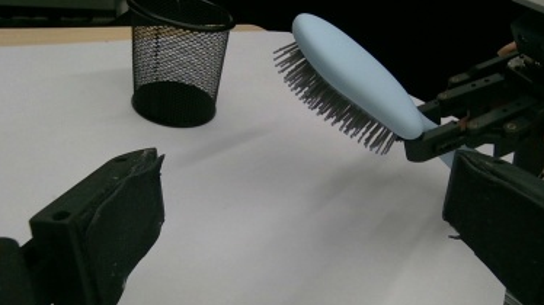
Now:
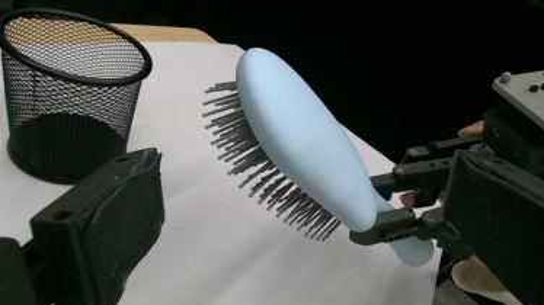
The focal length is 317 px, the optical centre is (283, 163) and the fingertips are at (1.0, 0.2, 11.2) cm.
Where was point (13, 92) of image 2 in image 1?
[139, 49]
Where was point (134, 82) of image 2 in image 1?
[223, 30]
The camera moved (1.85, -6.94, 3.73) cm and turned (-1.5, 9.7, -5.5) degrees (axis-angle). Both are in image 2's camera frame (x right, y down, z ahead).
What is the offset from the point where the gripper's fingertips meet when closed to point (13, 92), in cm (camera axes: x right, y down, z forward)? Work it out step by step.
Match in image 1: (139, 49)
Lens distortion: small
Corrected for the turn = (139, 49) rotated by (1.5, -9.7, 5.5) degrees = (80, 10)
Shift in y = 10 - 92 = -82 px
Pixels from centre = 10 - 163 = -153 px
Depth = (focal length * move down - pixels from centre * move ahead) / shift = (317 * (-6.94) - (-153) * 3.73) / (-82) = (-2199.98 - (-570.69)) / (-82) = -1629.29 / (-82) = 19.9 cm
Right of the camera ≈ -17.1 cm
Down from the camera ≈ -4.5 cm
Offset = (right, down, depth) - fingertips = (-17.1, -4.5, 19.9) - (1.0, 0.2, 11.2) = (-18.1, -4.7, 8.7) cm
If I closed now, would that point be between the fingertips? no
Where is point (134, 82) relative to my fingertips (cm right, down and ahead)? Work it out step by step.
Match in image 1: (223, 30)
Lens distortion: small
Corrected for the turn = (223, 30) rotated by (1.5, -9.7, 5.5) degrees = (179, 6)
Shift in y = 6 - 82 = -76 px
Pixels from centre = 6 - 163 = -157 px
Depth = (focal length * move down - pixels from centre * move ahead) / shift = (317 * (-6.94) - (-157) * 3.73) / (-76) = (-2199.98 - (-585.61)) / (-76) = -1614.37 / (-76) = 21.2 cm
Right of the camera = (x - centre x) * depth / focal length = (134 - 283) * 21.2 / 317 = -10.0 cm
Down from the camera = (y - centre y) * depth / focal length = (82 - 163) * 21.2 / 317 = -5.4 cm
Offset = (right, down, depth) - fingertips = (-10.0, -5.4, 21.2) - (1.0, 0.2, 11.2) = (-11.0, -5.6, 10.0) cm
If I closed now, would that point be between the fingertips? no
